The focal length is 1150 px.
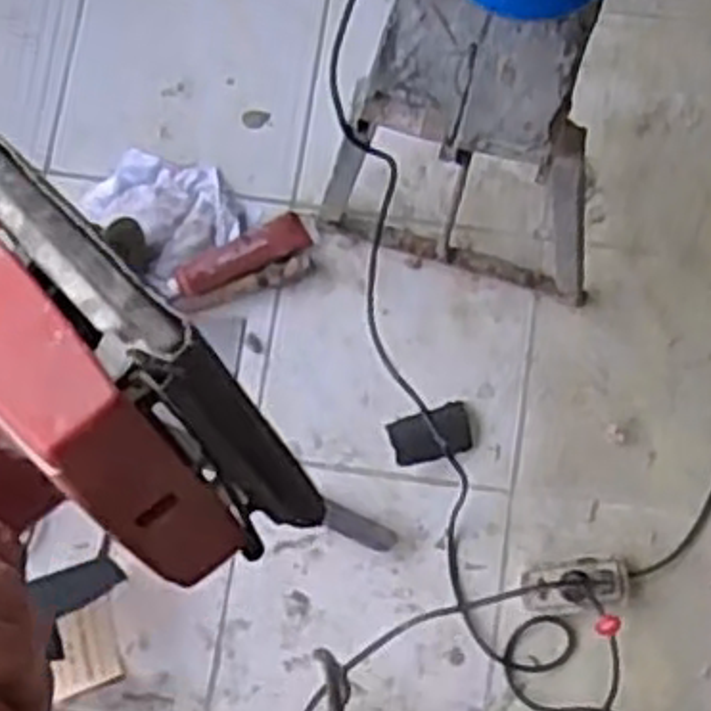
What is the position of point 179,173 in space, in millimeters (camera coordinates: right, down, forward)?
(-220, -229, 1454)

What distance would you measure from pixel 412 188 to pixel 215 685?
2.099 ft

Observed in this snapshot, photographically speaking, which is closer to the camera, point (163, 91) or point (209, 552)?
point (209, 552)

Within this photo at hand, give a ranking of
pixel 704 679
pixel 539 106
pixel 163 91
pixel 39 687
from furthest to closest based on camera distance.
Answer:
pixel 163 91 → pixel 704 679 → pixel 539 106 → pixel 39 687

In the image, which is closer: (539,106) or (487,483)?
(539,106)

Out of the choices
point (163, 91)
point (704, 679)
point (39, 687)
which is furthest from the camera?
point (163, 91)

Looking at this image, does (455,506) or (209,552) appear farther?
(455,506)

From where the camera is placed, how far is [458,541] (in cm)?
135.4

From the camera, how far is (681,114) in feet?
4.806

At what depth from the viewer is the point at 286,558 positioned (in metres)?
1.370

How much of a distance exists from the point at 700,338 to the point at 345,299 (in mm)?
444

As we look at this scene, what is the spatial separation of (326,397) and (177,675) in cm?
36.3

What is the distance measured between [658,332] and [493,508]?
0.993 feet

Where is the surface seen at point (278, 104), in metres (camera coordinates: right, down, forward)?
(-0.098, -0.324, 1.485)

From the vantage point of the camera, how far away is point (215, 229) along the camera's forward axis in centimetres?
143.6

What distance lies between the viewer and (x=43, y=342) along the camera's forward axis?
0.358 metres

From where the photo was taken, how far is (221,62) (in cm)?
151.0

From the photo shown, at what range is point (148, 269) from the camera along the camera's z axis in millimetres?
1420

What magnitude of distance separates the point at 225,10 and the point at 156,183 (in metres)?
0.267

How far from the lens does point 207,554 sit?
1.226 feet

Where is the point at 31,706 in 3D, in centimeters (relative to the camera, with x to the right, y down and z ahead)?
(-9.3, 10.1, 34.6)

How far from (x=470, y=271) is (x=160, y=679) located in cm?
60.6

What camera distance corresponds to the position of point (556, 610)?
1.329 m
